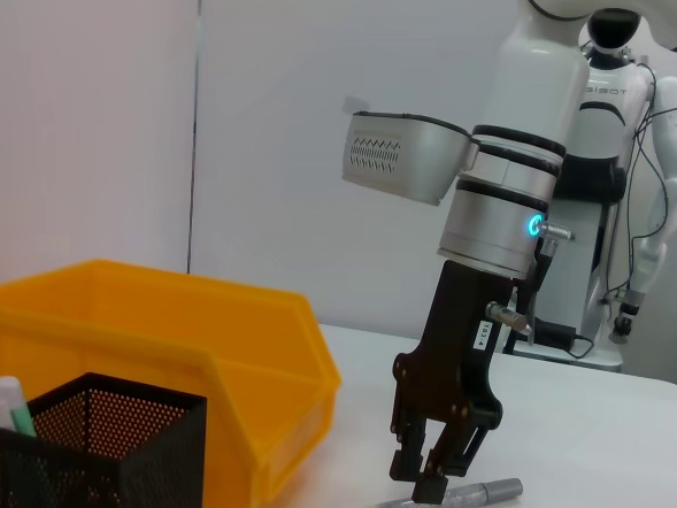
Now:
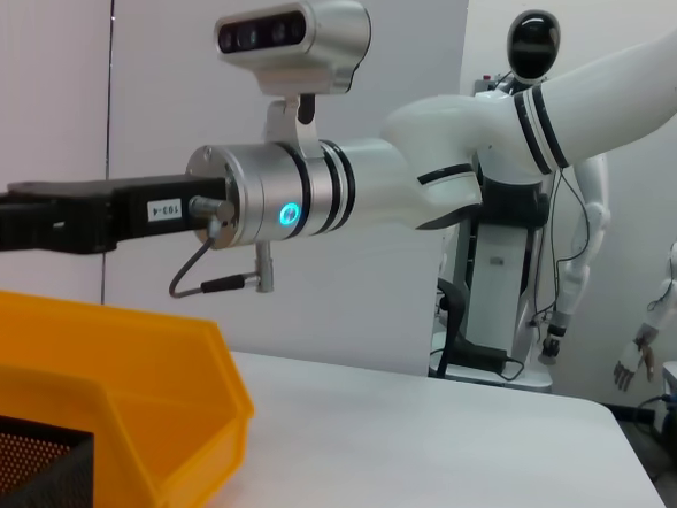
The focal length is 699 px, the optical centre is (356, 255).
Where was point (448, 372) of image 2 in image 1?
[516, 349]
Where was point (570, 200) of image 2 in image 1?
[649, 175]
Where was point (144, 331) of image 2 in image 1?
[239, 303]
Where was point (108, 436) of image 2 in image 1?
[216, 401]
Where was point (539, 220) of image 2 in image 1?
[615, 195]
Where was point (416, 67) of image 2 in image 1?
[501, 42]
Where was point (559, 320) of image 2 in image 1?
[632, 298]
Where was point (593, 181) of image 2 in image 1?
[674, 155]
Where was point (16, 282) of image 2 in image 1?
[114, 251]
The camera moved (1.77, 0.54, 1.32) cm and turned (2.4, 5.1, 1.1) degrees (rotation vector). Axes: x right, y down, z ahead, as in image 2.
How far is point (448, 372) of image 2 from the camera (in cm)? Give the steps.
Same point in image 1: (516, 349)
Lens distortion: small
With the camera's turn undone = (516, 349) rotated by (-2.4, -5.1, -1.1) degrees = (454, 375)
Parallax in x = 454 - 448 = 6 px, too small to triangulate
Estimated depth ≈ 247.2 cm
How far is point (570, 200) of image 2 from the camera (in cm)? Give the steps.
Same point in image 1: (649, 175)
Lens distortion: small
With the camera's turn undone = (649, 175) rotated by (-2.4, -5.1, -1.1) degrees = (576, 202)
Parallax in x = 576 - 570 = 6 px, too small to triangulate
Estimated depth ≈ 240.5 cm
